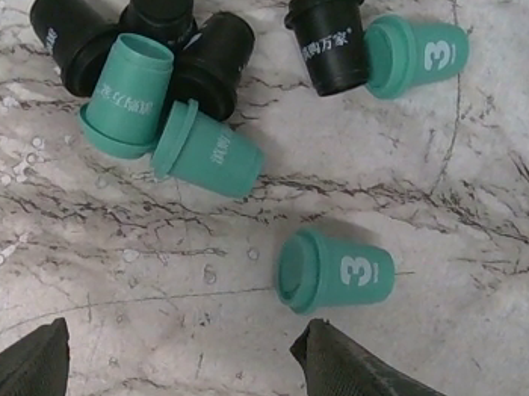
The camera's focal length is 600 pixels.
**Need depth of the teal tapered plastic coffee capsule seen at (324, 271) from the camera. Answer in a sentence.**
The teal tapered plastic coffee capsule seen at (324, 271) appears at a camera distance of 23.5 cm.

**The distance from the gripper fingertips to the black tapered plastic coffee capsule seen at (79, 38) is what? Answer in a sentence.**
From the fingertips, the distance to the black tapered plastic coffee capsule seen at (79, 38) comes to 15.1 cm.

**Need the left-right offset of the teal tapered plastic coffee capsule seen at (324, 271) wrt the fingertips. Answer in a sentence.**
The off-center distance of the teal tapered plastic coffee capsule seen at (324, 271) from the gripper centerline is 5.7 cm to the right.

